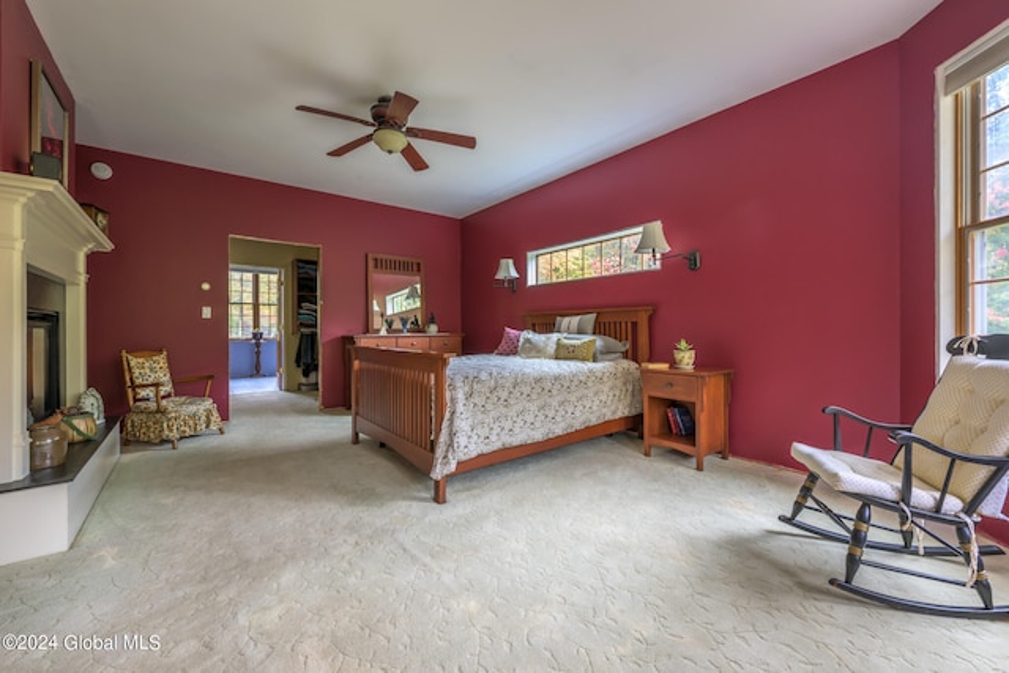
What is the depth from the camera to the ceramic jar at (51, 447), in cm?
201.2
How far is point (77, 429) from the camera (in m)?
2.441
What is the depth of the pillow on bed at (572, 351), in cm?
370.7
